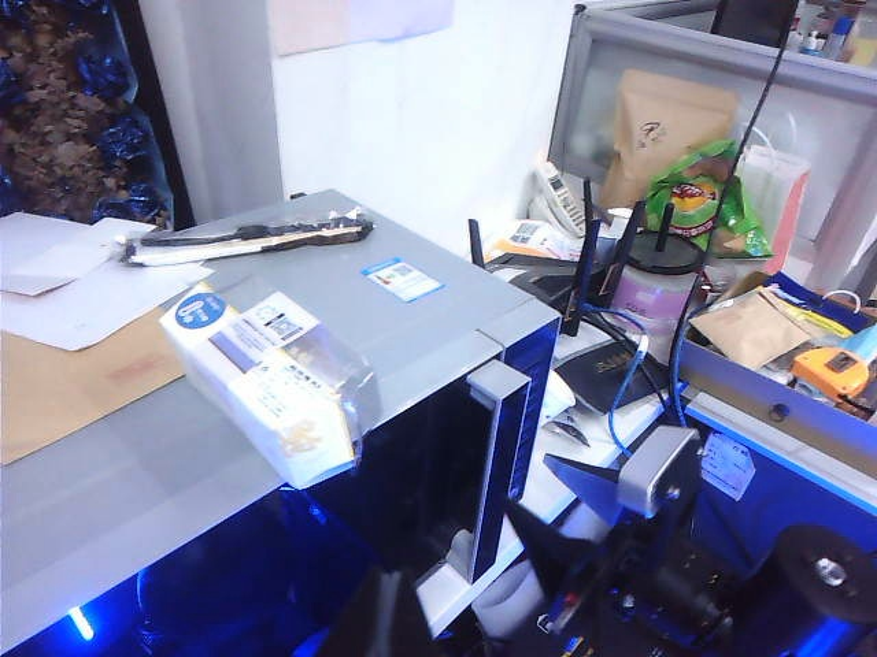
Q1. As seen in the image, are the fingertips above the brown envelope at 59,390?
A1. no

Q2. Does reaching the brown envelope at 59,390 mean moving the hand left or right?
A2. left

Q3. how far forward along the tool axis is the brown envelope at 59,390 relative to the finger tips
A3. approximately 10.4 in

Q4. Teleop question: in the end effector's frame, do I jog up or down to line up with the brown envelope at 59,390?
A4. down

